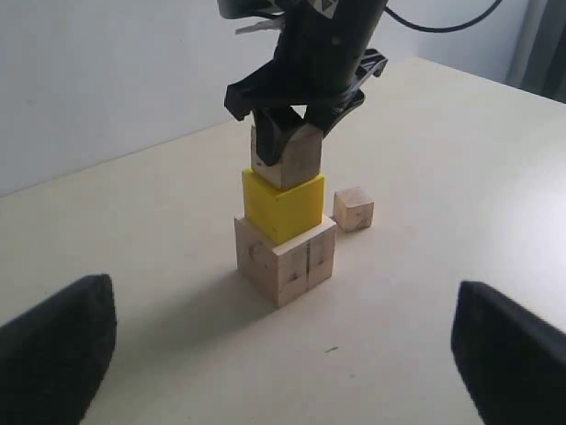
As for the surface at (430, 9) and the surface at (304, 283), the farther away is the surface at (430, 9).
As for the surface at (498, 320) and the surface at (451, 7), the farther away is the surface at (451, 7).
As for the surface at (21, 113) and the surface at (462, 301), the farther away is the surface at (21, 113).
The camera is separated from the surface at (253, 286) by 20.2 in.
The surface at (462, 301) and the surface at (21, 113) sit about 25.9 in from each other.
